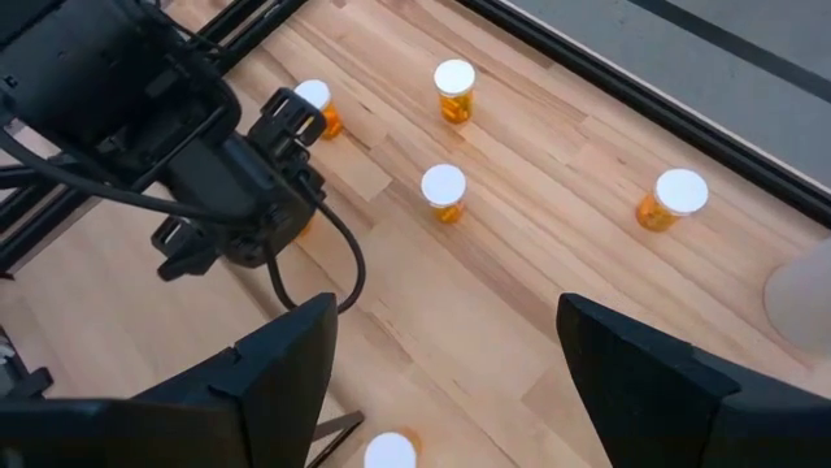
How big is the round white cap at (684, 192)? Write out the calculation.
Physical size ≈ 4.4 cm
Edge pixels: (662, 175), (701, 206)
Size in the image = √((701 - 662)² + (206 - 175)²) = 50 px
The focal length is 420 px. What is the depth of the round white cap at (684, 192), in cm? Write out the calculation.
Distance = focal length · physical size / size in the image = 420 · 4.4 / 50 = 37.0 cm
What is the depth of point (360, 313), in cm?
46.7
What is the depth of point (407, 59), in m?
0.567
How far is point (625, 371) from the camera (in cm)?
7.8
